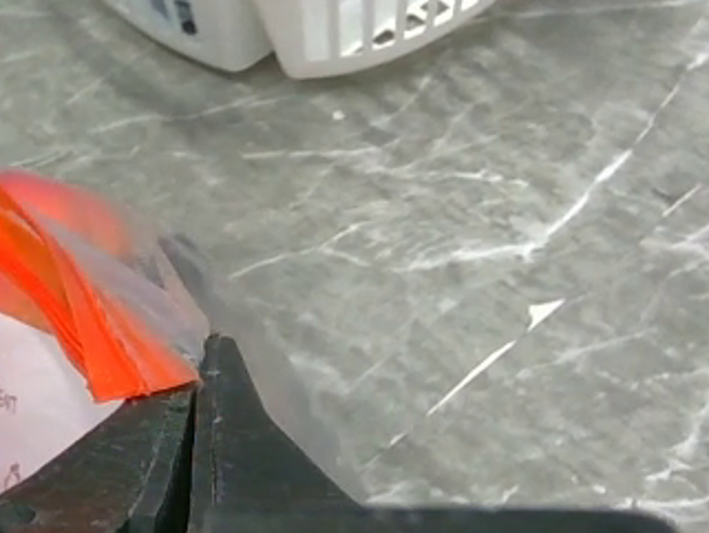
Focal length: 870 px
Prompt: Going by depth from the camera, is the spot at (51, 47) the nearer one relative to the spot at (43, 496)?
A) Yes B) No
Response: B

Prompt: Determine whether the spot at (595, 405) is positioned at a distance of less than 76 cm from the camera.
A) No B) Yes
Response: B

Prompt: Compare the spot at (551, 51) with the spot at (546, 251): which one is closer to the camera?
A) the spot at (546, 251) B) the spot at (551, 51)
Response: A

